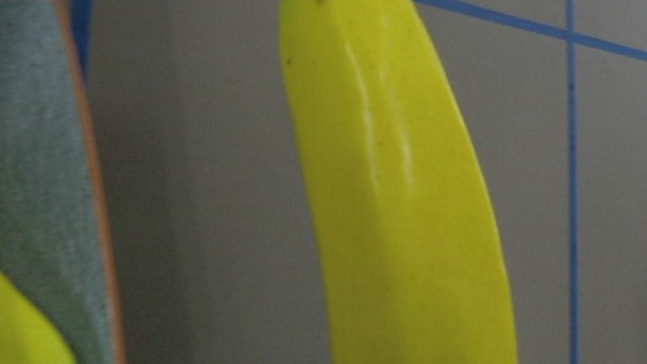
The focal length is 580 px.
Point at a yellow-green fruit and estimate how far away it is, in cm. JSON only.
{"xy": [421, 319], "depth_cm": 12.4}
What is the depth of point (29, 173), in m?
0.26
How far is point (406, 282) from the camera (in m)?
0.12
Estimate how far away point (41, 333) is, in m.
0.23
